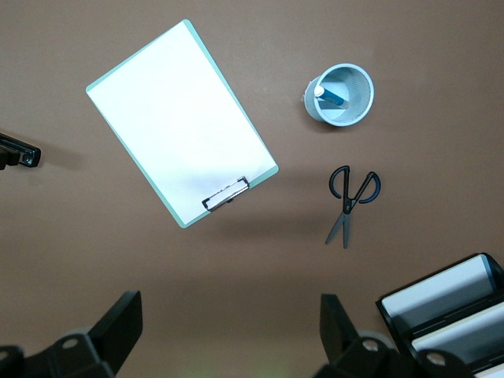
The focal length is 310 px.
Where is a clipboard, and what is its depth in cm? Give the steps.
Pixel: (167, 101)
Edges: (135, 53), (232, 199)
Apparent size = √((232 − 135)² + (199 − 53)²) = 175 px
Real size ≈ 31.0 cm
Depth = focal length × real size / apparent size = 310 × 31.0 / 175 = 54.9 cm
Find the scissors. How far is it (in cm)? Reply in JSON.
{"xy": [349, 202], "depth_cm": 58.2}
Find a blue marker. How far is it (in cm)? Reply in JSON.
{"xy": [323, 94], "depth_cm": 47.2}
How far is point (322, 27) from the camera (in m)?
0.523
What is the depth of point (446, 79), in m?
0.540
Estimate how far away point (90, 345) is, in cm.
10.9
